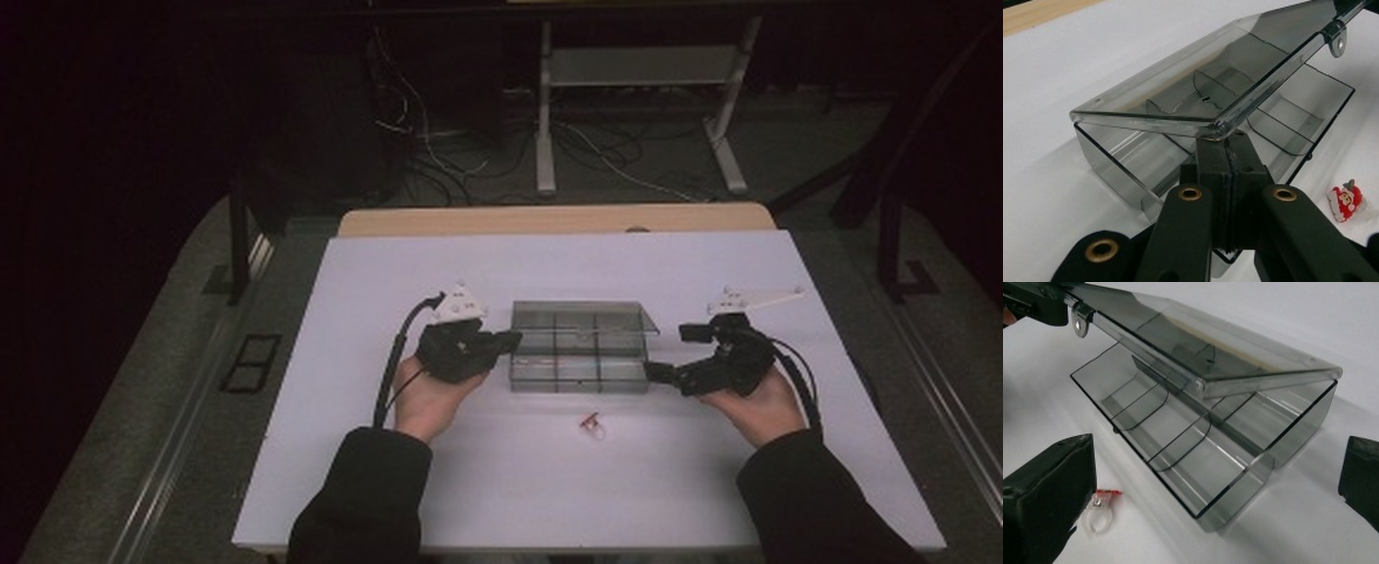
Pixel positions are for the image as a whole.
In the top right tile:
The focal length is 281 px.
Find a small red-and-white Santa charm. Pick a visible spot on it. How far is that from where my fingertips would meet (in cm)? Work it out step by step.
Where the fingertips would meet: at (1218, 150), depth ≈ 11.4 cm
Small red-and-white Santa charm: at (1346, 201), depth ≈ 19.3 cm
Ahead = object depth - fingertip depth = 19.3 - 11.4 = 7.9 cm
Right of the fingertips ≈ 9.6 cm
Down from the fingertips ≈ 4.1 cm
Straight-line distance = √(ahead² + right² + down²) = √(7.9² + 9.6² + 4.1²) = 13.1 cm
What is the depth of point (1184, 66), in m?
0.24
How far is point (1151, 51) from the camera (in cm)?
30.8
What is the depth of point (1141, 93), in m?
0.22
